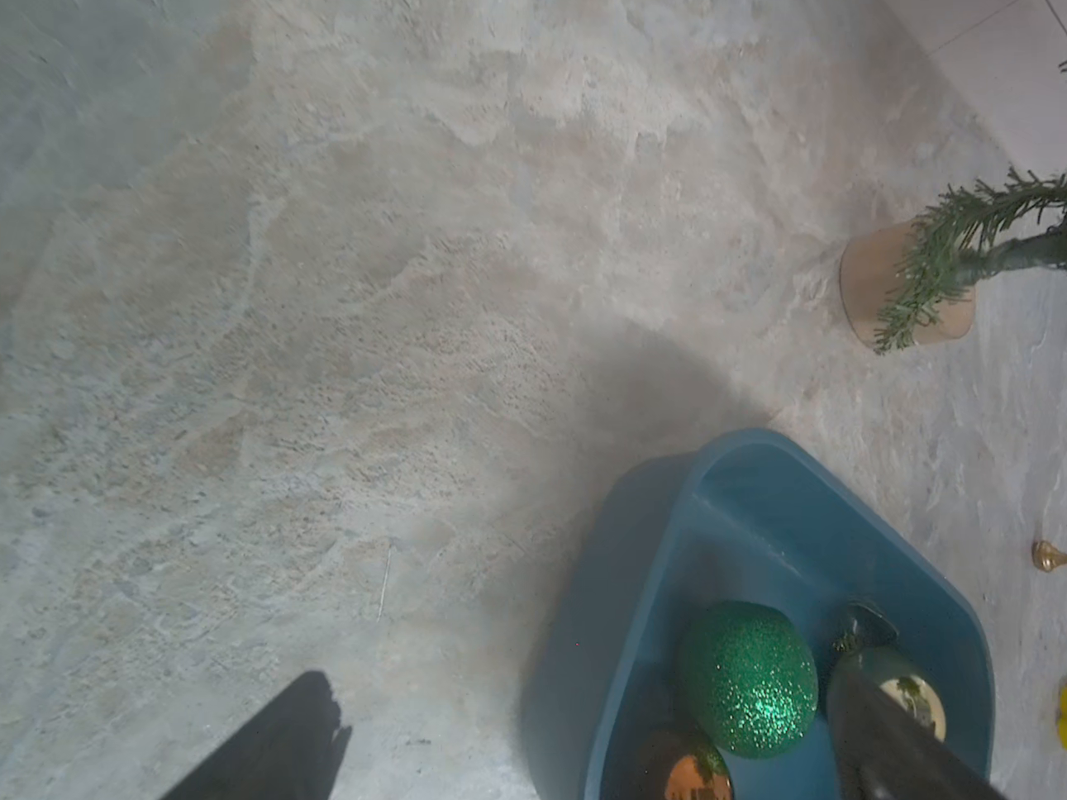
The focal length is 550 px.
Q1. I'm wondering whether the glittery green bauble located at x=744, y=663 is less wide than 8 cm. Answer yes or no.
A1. Yes.

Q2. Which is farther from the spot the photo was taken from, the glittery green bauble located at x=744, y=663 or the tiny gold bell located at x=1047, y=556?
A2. The tiny gold bell, I'd say.

